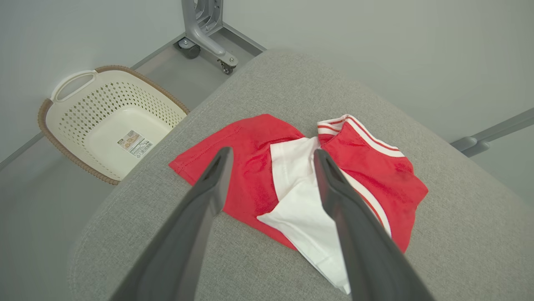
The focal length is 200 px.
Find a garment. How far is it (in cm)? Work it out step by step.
Position in the image: (371, 167)
Opposite edges: (338, 118), (414, 217)
Apparent span = √((414 - 338)² + (217 - 118)²) = 125 px
Real span ≈ 14.1 cm
Distance from the camera = focal length · real span / apparent span = 200 · 14.1 / 125 = 22.6 cm
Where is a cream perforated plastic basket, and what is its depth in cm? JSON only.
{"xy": [75, 126], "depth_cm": 47.6}
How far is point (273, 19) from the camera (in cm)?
64.1
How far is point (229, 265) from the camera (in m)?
0.201
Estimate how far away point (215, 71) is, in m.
0.744
